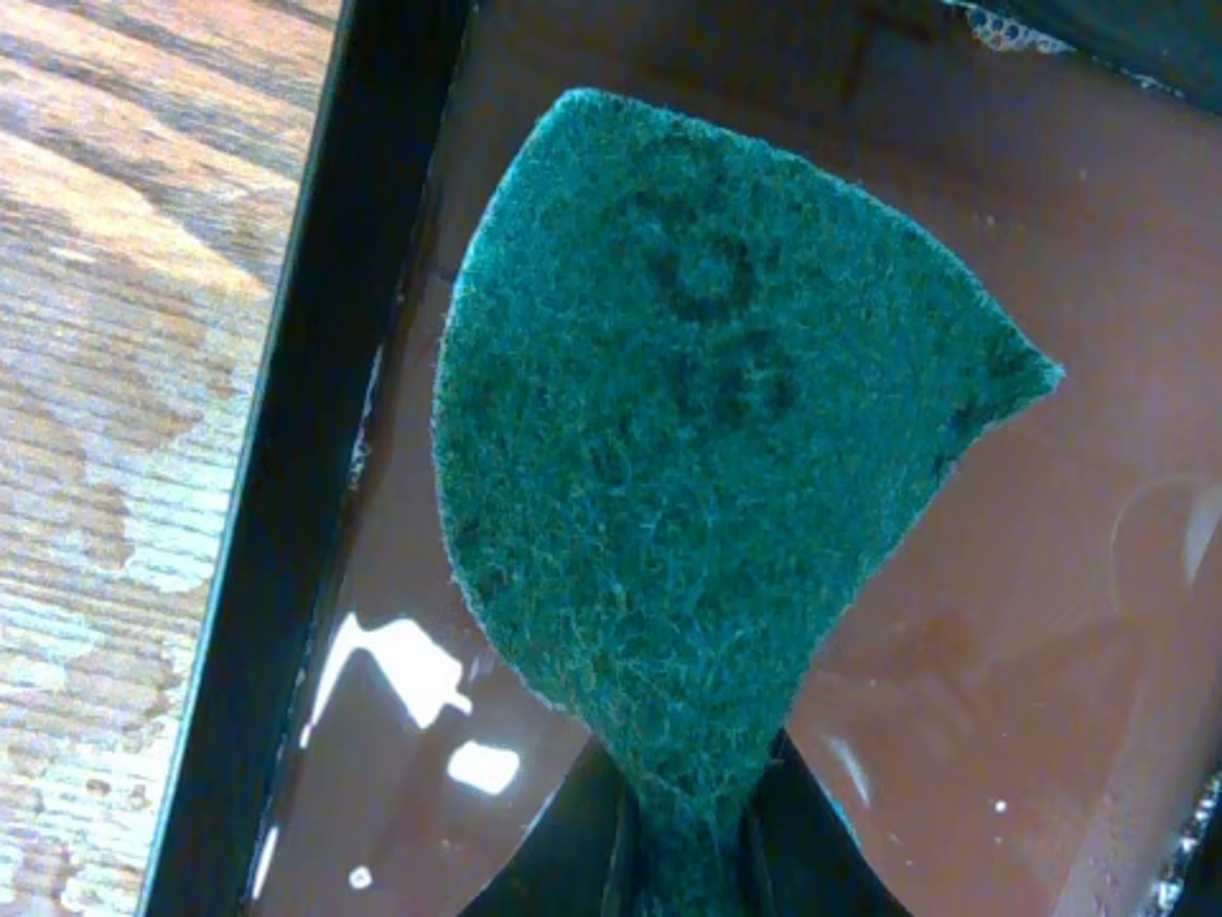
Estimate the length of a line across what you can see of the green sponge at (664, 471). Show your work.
Real size ≈ 5.4 cm
Endpoints: (535, 688), (839, 181)
Size in the image = √((839 − 535)² + (688 − 181)²) = 591 px
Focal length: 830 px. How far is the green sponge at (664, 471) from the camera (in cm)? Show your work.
Depth = focal length × real size ÷ size in the image = 830 × 5.4 ÷ 591 = 7.6 cm
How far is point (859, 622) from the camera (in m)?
0.154
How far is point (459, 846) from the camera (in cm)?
15.3
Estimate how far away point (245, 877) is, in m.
0.145
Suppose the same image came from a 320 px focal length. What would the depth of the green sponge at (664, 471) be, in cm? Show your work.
Depth = focal length × real size ÷ size in the image = 320 × 5.4 ÷ 591 = 2.9 cm
